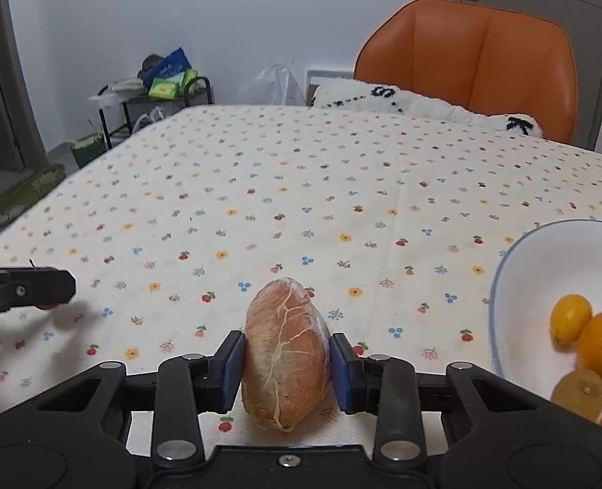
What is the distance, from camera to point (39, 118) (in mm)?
2132

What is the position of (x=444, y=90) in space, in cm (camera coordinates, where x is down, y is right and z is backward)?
(-32.1, 29.9, -71.1)

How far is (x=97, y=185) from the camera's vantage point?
336 millimetres

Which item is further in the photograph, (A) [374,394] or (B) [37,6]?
(B) [37,6]

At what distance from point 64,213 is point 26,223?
44 millimetres

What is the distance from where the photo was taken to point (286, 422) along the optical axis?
4.46 inches

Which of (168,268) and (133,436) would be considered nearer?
(133,436)

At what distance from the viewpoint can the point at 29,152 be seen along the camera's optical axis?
7.216 ft

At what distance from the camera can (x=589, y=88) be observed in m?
1.21

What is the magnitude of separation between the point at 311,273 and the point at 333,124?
0.838 ft

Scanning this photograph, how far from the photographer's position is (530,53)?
0.55 meters

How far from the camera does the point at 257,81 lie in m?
1.46

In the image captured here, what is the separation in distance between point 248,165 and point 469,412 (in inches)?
12.18

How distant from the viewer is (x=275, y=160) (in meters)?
0.35

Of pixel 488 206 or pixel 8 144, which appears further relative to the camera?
pixel 8 144

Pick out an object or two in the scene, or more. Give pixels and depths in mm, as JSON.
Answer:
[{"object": "peeled pinkish pomelo segment", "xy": [286, 356], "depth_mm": 121}, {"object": "white bowl", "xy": [504, 280], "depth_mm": 158}, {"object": "kiwi", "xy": [579, 387], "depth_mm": 120}]

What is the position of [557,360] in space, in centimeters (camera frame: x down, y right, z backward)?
(5.8, 12.9, -15.4)

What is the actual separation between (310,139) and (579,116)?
161.5 centimetres
